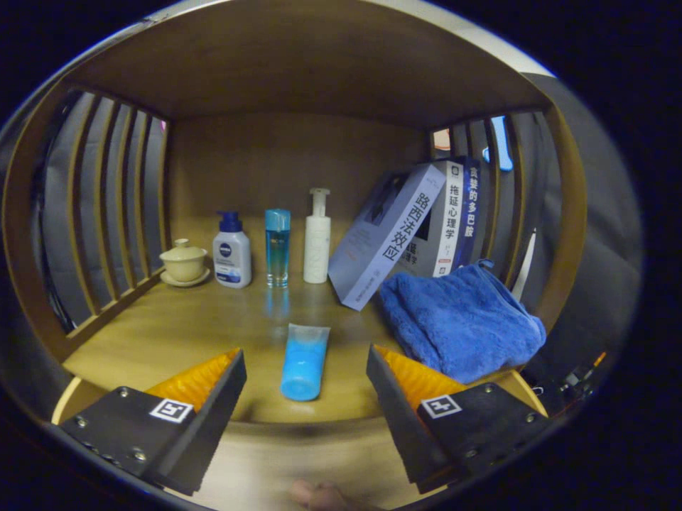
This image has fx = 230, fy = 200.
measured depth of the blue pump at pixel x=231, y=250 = 33 centimetres
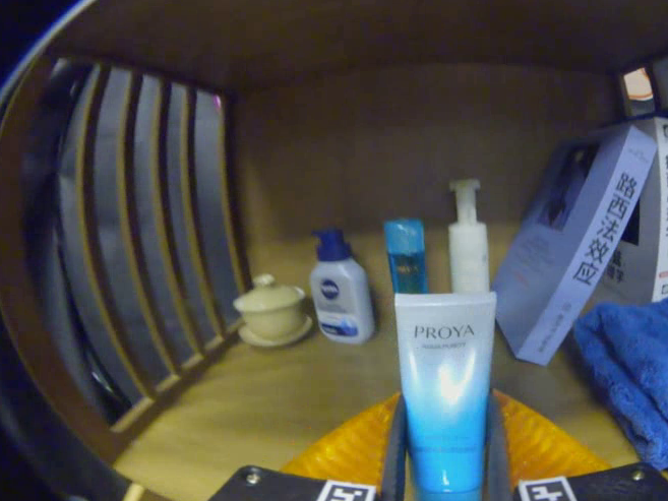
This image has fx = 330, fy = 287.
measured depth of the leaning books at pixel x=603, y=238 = 19 centimetres
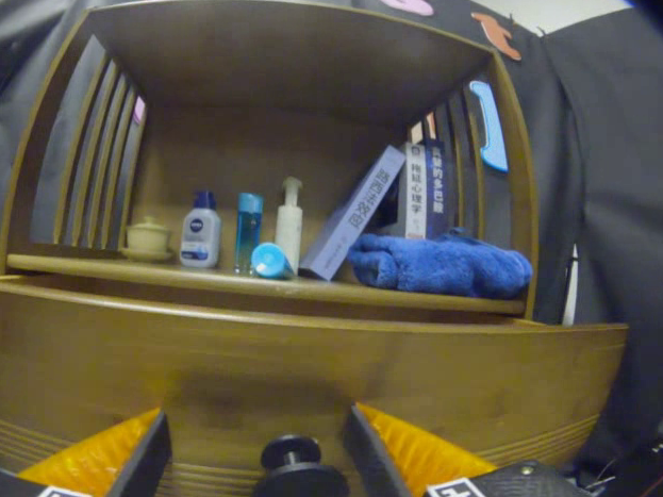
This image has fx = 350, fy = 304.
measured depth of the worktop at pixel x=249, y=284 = 28 centimetres
